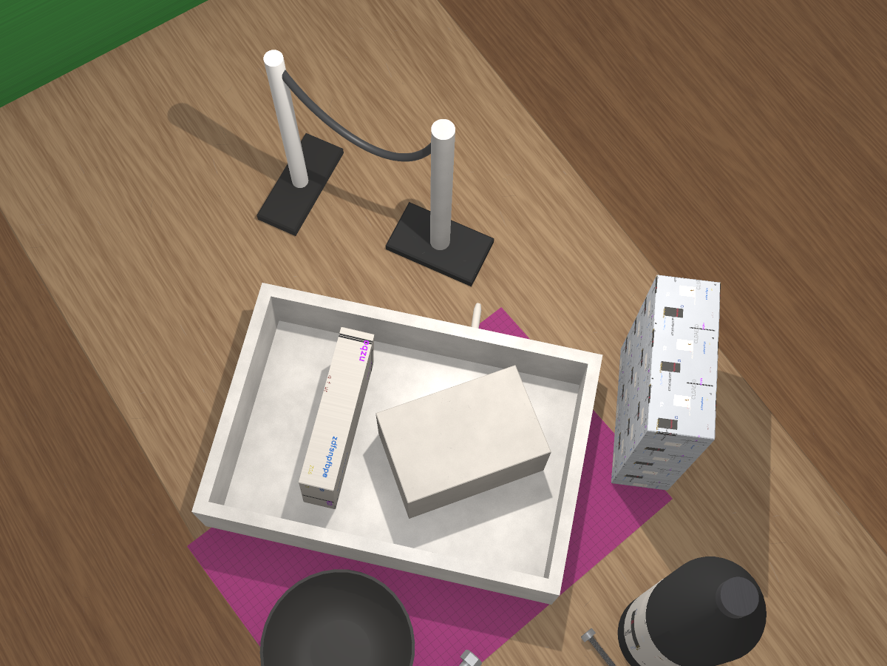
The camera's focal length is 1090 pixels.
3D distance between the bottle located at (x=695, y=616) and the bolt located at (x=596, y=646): 0.26 meters
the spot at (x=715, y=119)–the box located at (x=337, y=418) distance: 1.39 meters
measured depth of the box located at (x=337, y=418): 1.11 meters
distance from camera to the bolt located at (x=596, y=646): 1.12 meters
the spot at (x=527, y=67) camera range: 2.26 meters
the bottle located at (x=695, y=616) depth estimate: 0.89 meters
